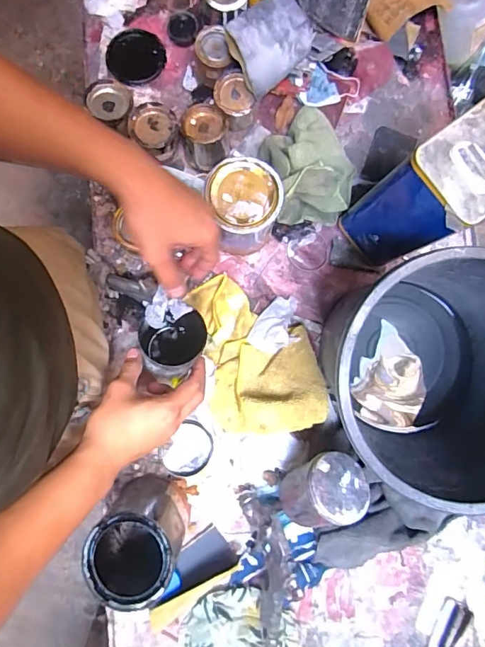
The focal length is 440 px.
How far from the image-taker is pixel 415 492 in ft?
1.578

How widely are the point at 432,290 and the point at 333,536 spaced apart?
37.7 centimetres

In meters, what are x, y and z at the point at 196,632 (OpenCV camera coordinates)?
(-0.065, 0.425, 0.652)

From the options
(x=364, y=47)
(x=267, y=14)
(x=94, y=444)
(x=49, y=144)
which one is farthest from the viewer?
(x=364, y=47)

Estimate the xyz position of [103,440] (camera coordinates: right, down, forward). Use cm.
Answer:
(-14.1, 11.7, 45.4)

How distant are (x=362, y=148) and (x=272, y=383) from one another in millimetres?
430

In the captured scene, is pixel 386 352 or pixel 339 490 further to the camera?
pixel 386 352

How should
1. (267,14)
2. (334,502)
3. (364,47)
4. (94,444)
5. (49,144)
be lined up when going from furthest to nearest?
(364,47), (267,14), (334,502), (94,444), (49,144)

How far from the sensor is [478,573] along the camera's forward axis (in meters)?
0.707

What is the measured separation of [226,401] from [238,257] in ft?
0.745

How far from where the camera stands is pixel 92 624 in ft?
4.255

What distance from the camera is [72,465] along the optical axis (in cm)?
43.0

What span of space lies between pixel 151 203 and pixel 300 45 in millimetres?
463

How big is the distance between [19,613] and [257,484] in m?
1.078

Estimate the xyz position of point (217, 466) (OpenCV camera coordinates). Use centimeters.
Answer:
(-3.9, 20.9, 67.1)

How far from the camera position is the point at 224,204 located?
57.0cm

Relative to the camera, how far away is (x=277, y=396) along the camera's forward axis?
633mm

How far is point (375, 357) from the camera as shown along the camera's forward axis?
0.709 metres

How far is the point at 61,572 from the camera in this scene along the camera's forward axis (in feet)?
4.335

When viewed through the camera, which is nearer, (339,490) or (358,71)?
(339,490)

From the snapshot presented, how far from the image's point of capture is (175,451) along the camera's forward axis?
0.642 meters

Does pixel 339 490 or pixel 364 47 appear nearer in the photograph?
pixel 339 490

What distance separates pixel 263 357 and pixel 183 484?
0.713 ft
